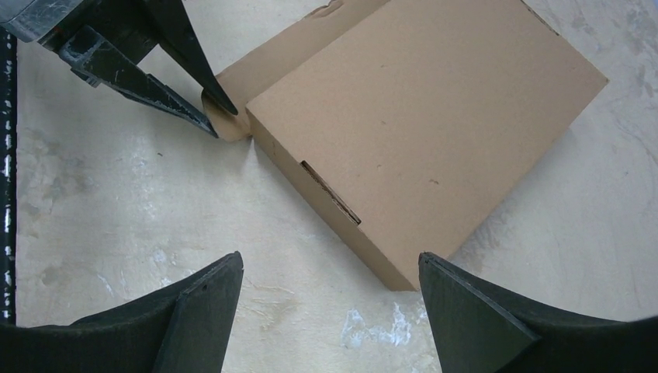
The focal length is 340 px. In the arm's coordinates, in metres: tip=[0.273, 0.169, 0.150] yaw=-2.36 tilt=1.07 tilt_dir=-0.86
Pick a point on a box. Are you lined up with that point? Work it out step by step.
Box: pixel (405, 120)
Where the gripper would land if lowered straight down: (310, 263)
Gap right in the picture: about 0.066 m
Gap up in the picture: about 0.105 m
Picture right, in the arm's axes = (cos(yaw), sin(yaw)) = (cos(-2.36), sin(-2.36)) = (-0.710, -0.704)
Picture up, in the arm's axes = (-sin(yaw), cos(yaw)) = (0.704, -0.710)
Move = gap right * picture right + gap up * picture up = 0.066 * (-0.710, -0.704) + 0.105 * (0.704, -0.710) = (0.027, -0.121) m
Target = tip + move = (0.273, 0.169) + (0.027, -0.121) = (0.300, 0.048) m
Distance to move = sqrt(0.027^2 + (-0.121)^2) = 0.124 m
Lined up (within 0.02 m)? 0.124 >= 0.02, so no
